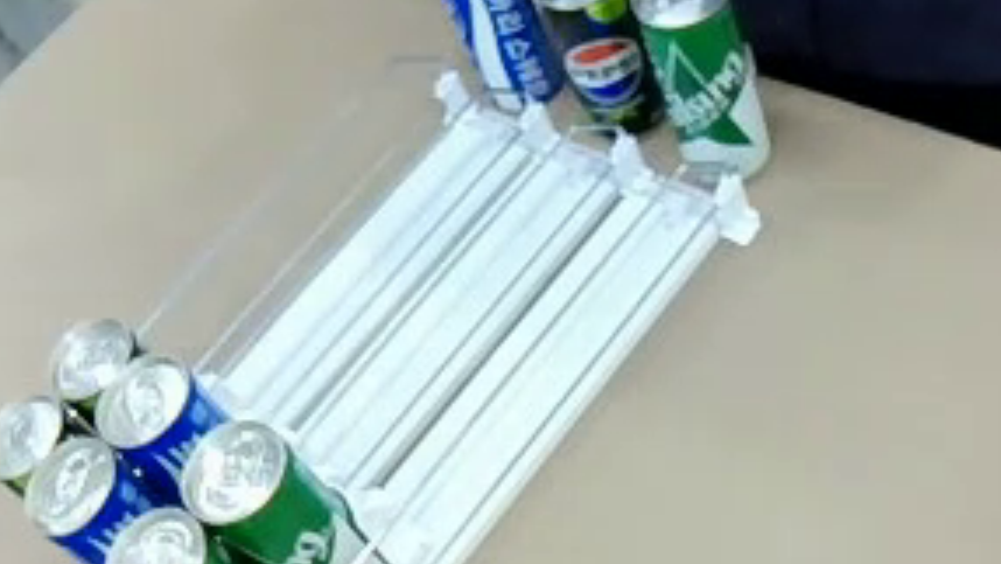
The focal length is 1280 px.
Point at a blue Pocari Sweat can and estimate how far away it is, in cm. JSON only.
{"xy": [155, 415], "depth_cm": 57.1}
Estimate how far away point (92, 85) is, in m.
1.005
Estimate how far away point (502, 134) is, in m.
0.811
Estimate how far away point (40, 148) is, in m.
0.976
